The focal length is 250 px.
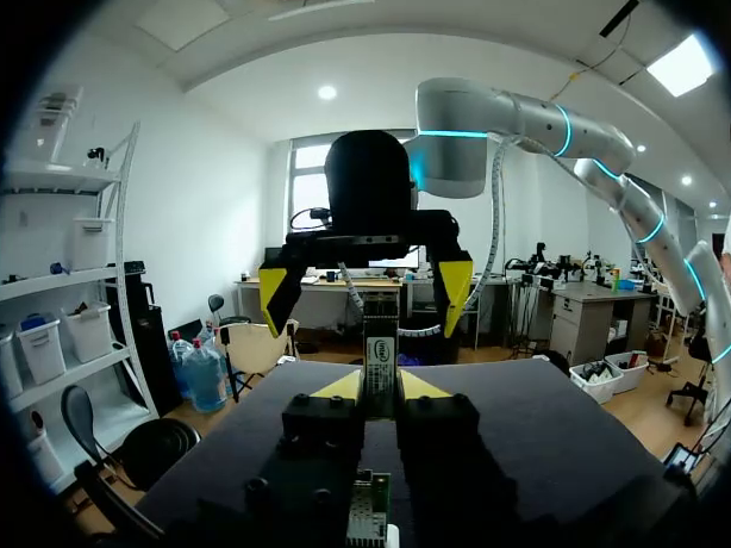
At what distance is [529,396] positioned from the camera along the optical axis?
1.210 feet

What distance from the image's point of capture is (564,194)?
2.195m

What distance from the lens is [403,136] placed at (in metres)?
2.759

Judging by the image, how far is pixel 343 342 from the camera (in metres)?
2.890

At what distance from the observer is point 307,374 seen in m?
0.525

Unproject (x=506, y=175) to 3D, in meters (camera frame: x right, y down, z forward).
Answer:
(1.741, -1.242, 2.597)

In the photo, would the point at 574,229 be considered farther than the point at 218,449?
Yes

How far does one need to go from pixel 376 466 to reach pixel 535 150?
0.497 m

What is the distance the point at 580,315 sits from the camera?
1.240 m

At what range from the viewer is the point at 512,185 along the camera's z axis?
8.413 feet

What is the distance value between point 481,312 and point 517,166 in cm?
188.5

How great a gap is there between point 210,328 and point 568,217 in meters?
3.909

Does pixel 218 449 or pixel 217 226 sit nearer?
pixel 218 449

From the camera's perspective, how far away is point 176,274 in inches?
68.42

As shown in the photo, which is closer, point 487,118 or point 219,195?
point 487,118

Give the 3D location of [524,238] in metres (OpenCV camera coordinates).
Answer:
(1.862, -0.424, 2.505)

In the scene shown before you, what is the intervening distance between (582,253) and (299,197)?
372.4 centimetres
